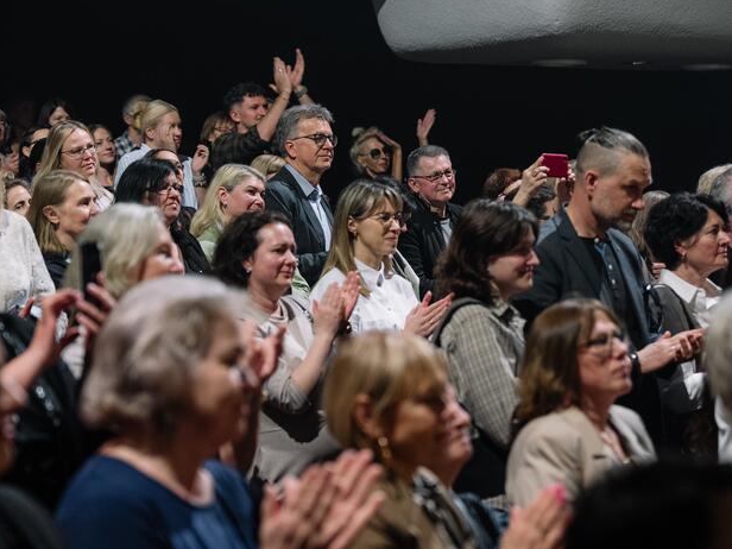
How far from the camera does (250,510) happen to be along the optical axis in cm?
256

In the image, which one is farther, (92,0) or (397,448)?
(92,0)

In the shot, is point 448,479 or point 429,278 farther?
point 429,278

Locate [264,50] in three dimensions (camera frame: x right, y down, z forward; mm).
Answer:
(-639, -1408, 10055)

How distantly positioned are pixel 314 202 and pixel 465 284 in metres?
2.11

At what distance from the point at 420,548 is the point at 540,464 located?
2.79ft

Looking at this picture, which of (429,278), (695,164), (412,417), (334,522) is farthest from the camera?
(695,164)

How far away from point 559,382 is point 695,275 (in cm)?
184

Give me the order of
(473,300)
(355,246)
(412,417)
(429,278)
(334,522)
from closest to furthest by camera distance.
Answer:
(334,522) → (412,417) → (473,300) → (355,246) → (429,278)

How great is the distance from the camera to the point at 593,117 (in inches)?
398

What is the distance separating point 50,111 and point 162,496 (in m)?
6.19

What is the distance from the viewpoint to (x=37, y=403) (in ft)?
10.1

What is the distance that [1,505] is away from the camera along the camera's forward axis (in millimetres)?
2238

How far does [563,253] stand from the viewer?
4.81 meters

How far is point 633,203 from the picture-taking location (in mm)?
4956

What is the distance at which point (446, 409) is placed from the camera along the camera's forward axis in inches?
116

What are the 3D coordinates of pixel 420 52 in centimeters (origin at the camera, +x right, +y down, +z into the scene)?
(25, -102, 735)

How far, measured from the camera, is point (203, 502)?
2.42m

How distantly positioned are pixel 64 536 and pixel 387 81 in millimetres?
8101

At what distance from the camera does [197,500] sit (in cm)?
241

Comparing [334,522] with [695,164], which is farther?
[695,164]

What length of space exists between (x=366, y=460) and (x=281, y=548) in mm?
220

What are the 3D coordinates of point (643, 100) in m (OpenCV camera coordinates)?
(1.72, -1.08, 9.98)
